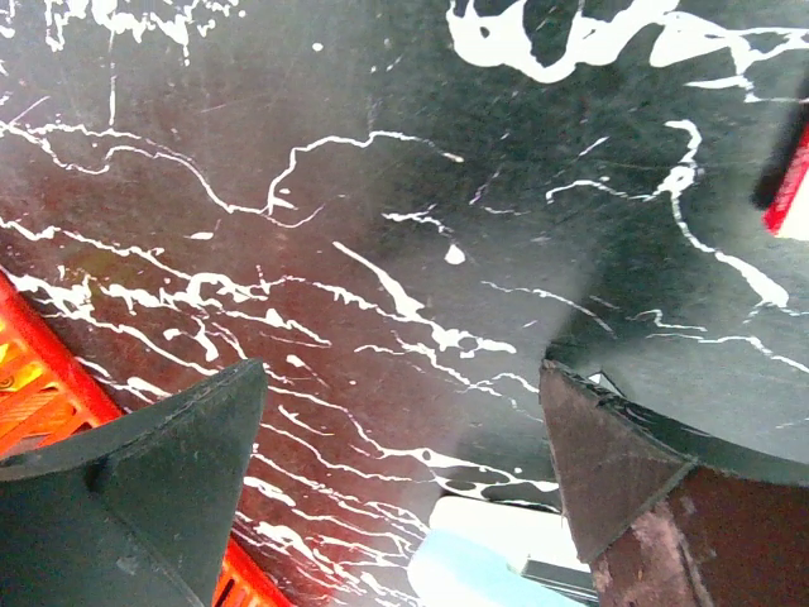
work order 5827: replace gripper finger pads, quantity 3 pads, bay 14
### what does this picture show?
a close view of a dark surface with white marble-like veins, with two dark gripper fingers at the bottom, part of an orange-red slatted basket on the left and a pale blue and white object between the fingers.

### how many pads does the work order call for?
it calls for 3 pads.

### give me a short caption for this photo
gripper over a black marbled surface

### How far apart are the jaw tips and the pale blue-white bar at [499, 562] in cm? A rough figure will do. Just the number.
9

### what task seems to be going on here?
it looks like the gripper may be reaching for the pale blue and white object, though the exact task isn't clear.

